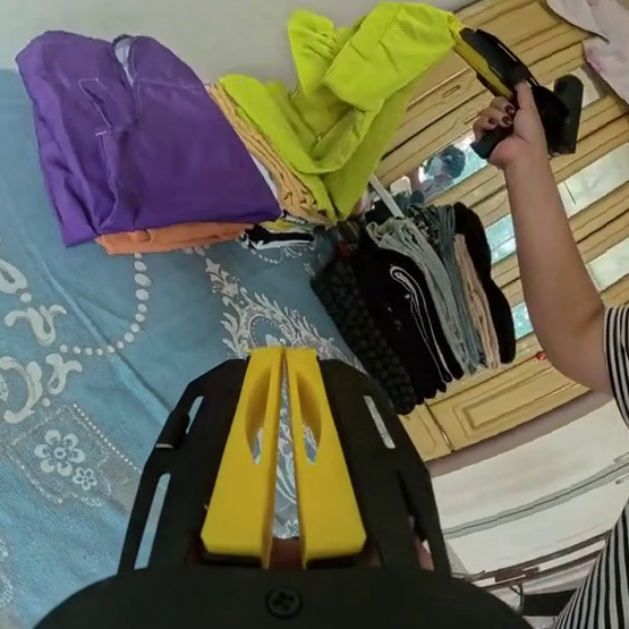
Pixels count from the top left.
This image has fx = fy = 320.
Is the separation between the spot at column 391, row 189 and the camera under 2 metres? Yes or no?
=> Yes.
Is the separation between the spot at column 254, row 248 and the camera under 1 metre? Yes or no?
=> Yes.
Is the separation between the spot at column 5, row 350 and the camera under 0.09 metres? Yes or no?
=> No.
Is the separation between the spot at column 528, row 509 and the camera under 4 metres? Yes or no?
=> Yes.
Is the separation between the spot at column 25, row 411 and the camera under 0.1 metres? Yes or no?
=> No.
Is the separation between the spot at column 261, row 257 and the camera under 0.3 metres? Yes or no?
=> No.
